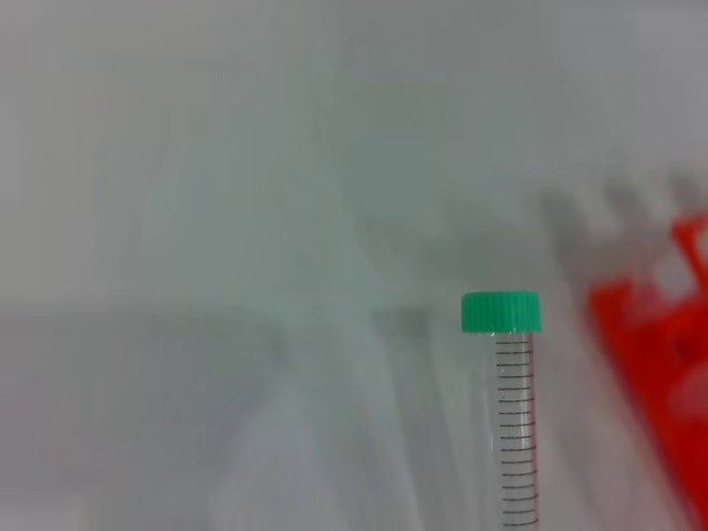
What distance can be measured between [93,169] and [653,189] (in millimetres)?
227

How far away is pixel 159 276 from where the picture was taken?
209mm

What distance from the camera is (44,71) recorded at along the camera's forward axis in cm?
23.1

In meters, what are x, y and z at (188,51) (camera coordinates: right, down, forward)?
(-0.059, -0.081, 0.253)

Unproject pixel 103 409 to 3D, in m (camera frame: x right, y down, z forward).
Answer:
(-0.067, 0.039, 0.189)

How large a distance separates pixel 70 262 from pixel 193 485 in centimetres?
7.5

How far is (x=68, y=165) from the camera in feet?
0.715

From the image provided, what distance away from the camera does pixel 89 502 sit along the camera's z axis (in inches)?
6.99

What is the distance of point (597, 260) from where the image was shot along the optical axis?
26.6 centimetres

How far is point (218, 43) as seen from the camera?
0.259 meters

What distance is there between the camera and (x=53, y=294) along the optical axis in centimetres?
19.7

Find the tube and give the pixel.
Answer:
(516, 443)

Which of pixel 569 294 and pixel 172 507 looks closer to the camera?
pixel 172 507

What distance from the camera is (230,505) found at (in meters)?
0.188

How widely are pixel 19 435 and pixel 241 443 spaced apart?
0.059 meters

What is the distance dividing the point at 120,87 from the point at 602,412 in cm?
20.3
